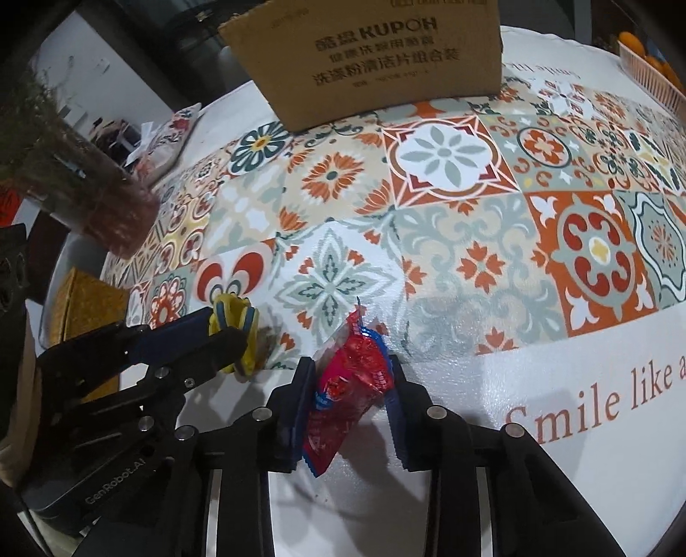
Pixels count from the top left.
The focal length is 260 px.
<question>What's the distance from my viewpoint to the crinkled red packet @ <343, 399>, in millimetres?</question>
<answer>about 103 millimetres</answer>
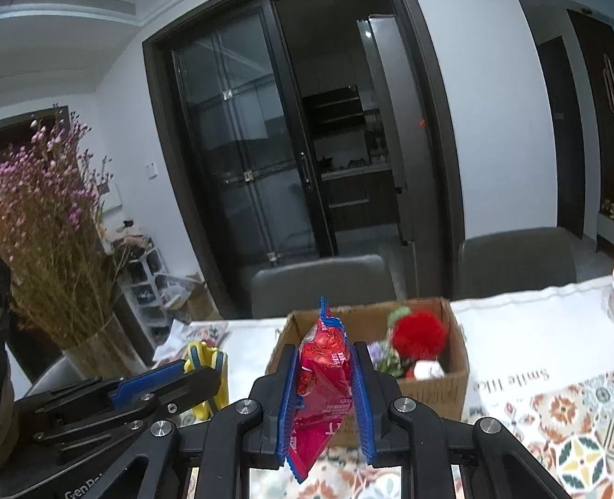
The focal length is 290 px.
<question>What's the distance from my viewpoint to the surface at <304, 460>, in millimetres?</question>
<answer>about 106 millimetres</answer>
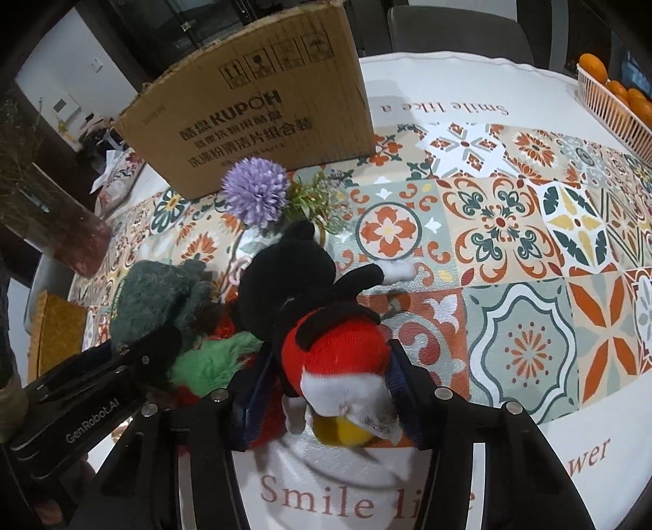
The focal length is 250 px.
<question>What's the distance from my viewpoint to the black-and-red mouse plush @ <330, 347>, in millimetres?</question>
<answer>about 91 millimetres</answer>
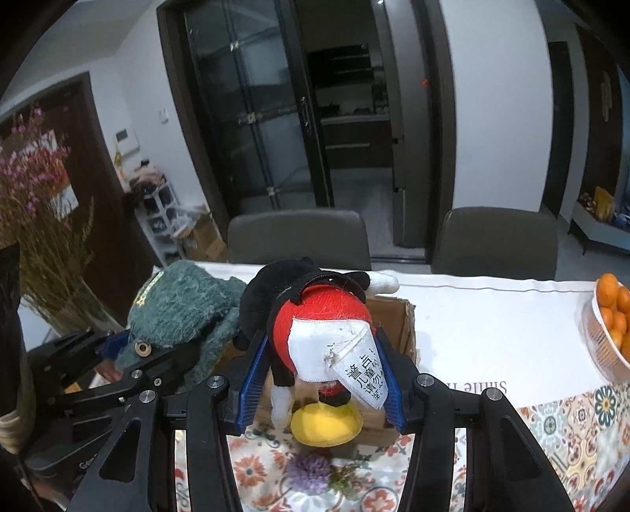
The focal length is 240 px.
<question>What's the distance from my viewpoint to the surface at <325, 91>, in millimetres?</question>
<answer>about 2675 millimetres</answer>
